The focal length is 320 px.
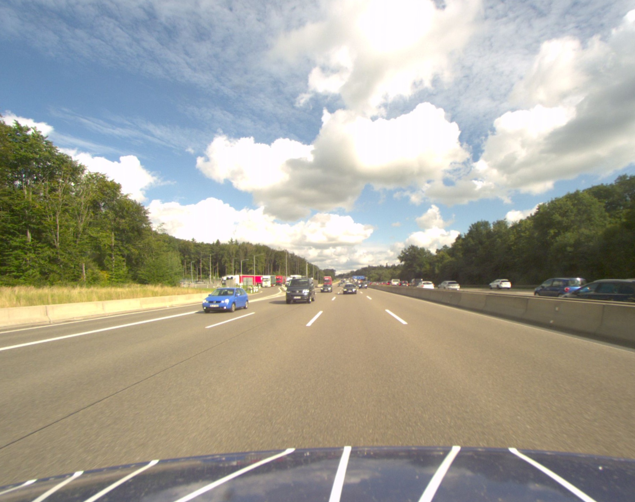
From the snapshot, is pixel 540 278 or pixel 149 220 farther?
pixel 149 220

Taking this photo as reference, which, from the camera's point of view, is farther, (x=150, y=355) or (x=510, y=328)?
(x=510, y=328)

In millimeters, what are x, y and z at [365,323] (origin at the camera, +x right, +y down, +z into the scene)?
(2010, 2936, 12596)

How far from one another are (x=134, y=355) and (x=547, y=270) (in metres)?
64.2

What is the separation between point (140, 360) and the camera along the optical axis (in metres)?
7.57

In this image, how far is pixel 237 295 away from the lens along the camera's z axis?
1936 cm

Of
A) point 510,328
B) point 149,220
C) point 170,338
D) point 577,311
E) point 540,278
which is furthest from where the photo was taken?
point 149,220

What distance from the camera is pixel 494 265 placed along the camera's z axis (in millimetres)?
70239

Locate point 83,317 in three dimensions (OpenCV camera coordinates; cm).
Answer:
(-1223, 365, 1808)

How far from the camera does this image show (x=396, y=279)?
6955cm

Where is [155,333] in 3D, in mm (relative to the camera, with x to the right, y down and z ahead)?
(-5774, 3045, 12012)

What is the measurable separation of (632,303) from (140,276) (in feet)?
279

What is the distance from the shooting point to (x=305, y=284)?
83.3 ft

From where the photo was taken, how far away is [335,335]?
994 cm

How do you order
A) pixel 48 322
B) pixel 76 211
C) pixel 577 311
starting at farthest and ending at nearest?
1. pixel 76 211
2. pixel 48 322
3. pixel 577 311

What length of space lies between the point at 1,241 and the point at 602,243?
280 feet

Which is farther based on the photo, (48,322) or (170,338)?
(48,322)

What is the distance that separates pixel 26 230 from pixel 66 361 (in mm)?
65517

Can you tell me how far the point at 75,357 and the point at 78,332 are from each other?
6.03 m

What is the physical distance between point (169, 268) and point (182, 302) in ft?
150

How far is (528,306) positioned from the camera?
35.1 feet

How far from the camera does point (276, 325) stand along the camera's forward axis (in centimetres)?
1270

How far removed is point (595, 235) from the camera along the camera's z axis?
1727 inches
